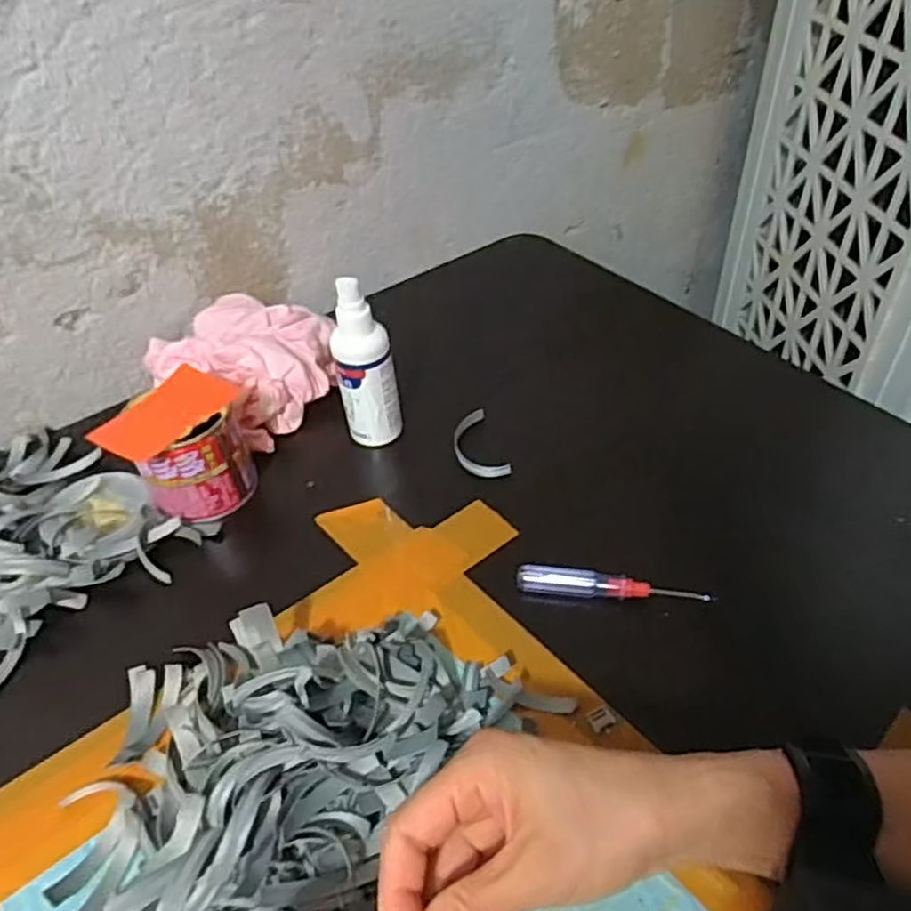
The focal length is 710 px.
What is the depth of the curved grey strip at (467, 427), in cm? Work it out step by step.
Opposite edges: (470, 412), (503, 478)
Physical span across the view ~ 5.5 cm
Apparent span = sqrt((503 - 470)**2 + (478 - 412)**2) = 74 px
Depth = focal length * physical span / apparent span = 710 * 5.5 / 74 = 52.8 cm
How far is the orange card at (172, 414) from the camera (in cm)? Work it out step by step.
Opposite edges: (112, 454), (219, 376)
Physical span across the view ~ 8.3 cm
Apparent span = sqrt((219 - 112)**2 + (454 - 376)**2) = 132 px
Depth = focal length * physical span / apparent span = 710 * 8.3 / 132 = 44.6 cm
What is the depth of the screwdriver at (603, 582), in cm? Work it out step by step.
Opposite edges: (515, 578), (712, 597)
Physical span across the view ~ 12.3 cm
Apparent span = sqrt((712 - 515)**2 + (597 - 578)**2) = 198 px
Depth = focal length * physical span / apparent span = 710 * 12.3 / 198 = 44.1 cm
